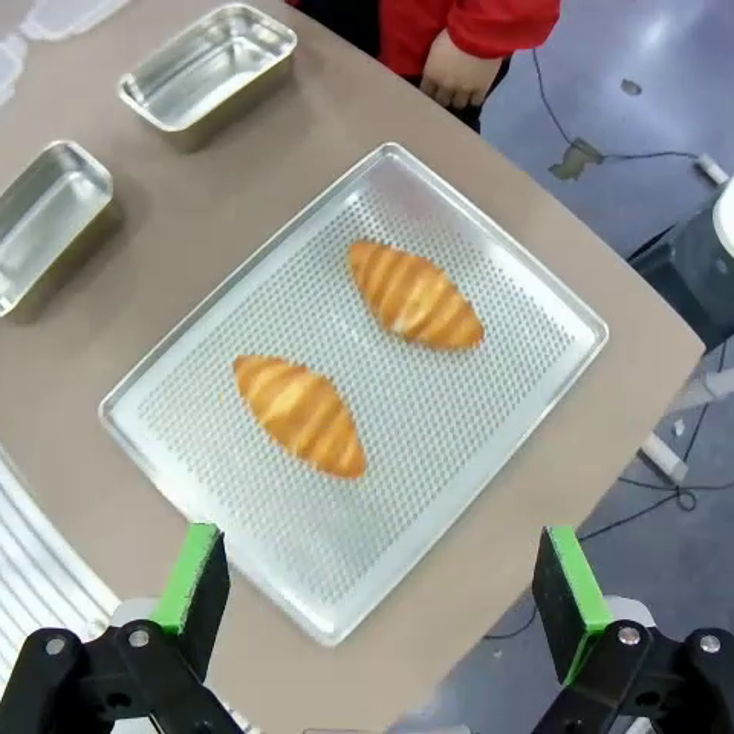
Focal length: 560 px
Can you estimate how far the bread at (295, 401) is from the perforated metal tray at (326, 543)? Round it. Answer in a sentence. A string stretched from the perforated metal tray at (326, 543) to the bread at (295, 401) would measure 5 inches.
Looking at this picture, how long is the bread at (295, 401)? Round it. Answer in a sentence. Physically, the bread at (295, 401) is about 5 inches in length.
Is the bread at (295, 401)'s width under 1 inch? no
